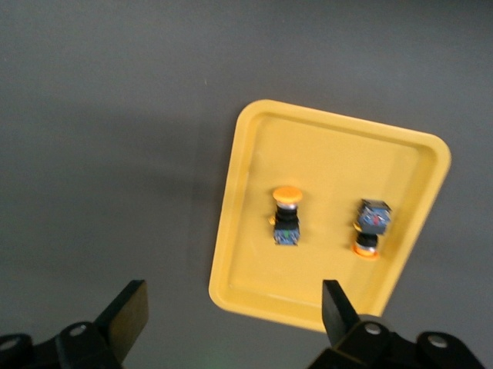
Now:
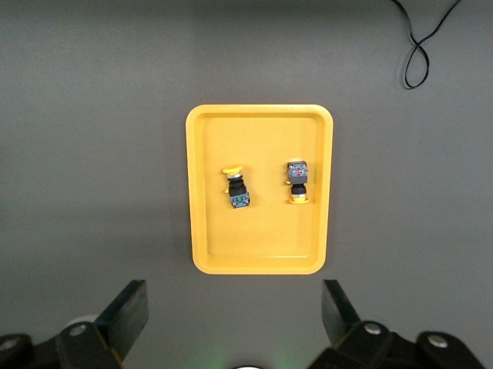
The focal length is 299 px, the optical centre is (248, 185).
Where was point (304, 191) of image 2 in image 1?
[375, 244]
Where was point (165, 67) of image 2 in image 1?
[223, 28]
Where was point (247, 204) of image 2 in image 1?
[295, 242]
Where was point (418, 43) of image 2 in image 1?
out of view
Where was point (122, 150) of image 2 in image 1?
[141, 134]
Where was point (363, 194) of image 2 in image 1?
[449, 258]
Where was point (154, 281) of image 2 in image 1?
[155, 297]
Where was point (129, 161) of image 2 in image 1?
[147, 150]
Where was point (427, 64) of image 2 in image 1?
out of view
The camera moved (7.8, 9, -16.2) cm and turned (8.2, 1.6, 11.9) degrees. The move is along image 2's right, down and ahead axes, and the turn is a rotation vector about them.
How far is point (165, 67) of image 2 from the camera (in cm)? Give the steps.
Match in image 1: (223, 28)
Lens distortion: small
Without the rotation = (223, 28) rotated by (-8.2, -1.6, -11.9) degrees = (191, 87)
Parallax in x = 191 - 165 = 26 px
Pixels from centre = 191 - 248 = -57 px
Depth = (focal length * move right - pixels from centre * move ahead) / parallax = (299 * 7.8 - (-57) * (-16.2)) / 26 = (2332.2 - 923.4) / 26 = 1408.8 / 26 = 54.2 cm
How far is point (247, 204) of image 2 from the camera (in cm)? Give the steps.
Match in image 1: (295, 242)
Lens distortion: small
Without the rotation = (295, 242) rotated by (-8.2, -1.6, -11.9) degrees = (304, 277)
Parallax in y = 277 - 204 = 73 px
Pixels from centre = 277 - 185 = 92 px
Depth = (focal length * move down - pixels from centre * move ahead) / parallax = (299 * 9 - 92 * (-16.2)) / 73 = (2691 - (-1490.4)) / 73 = 4181.4 / 73 = 57.3 cm
